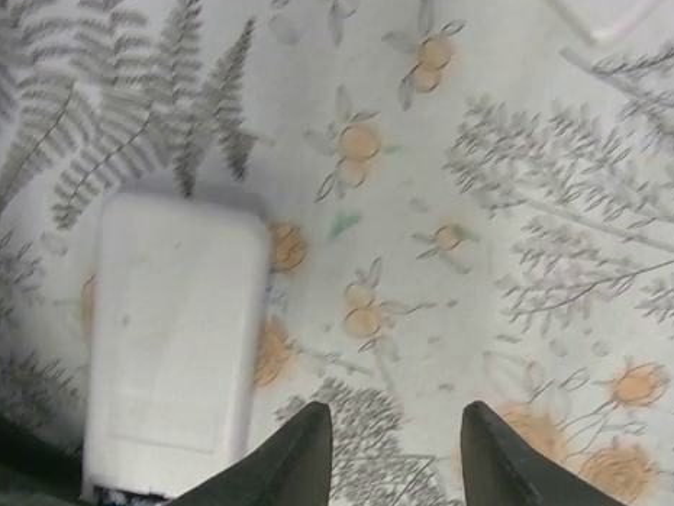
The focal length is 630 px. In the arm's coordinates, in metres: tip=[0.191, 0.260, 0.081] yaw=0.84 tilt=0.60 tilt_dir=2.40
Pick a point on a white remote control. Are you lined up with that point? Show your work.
White remote control: pixel (181, 274)
Going straight down, the gripper lands at: (396, 331)
Error right in the picture ≈ -0.067 m
Error up in the picture ≈ 0.024 m
Picture right, in the arm's axes = (cos(yaw), sin(yaw)) = (cos(0.84), sin(0.84)) = (0.667, 0.745)
Picture up, in the arm's axes = (-sin(yaw), cos(yaw)) = (-0.745, 0.667)
Move = error right × picture right + error up × picture up = -0.067 × (0.667, 0.745) + 0.024 × (-0.745, 0.667) = (-0.063, -0.034) m
Goal = tip + move = (0.191, 0.260) + (-0.063, -0.034) = (0.128, 0.226) m
Distance to move = √((-0.063)² + (-0.034)²) = 0.072 m
Lined up (within 0.02 m)? 0.072 ≥ 0.02, so no
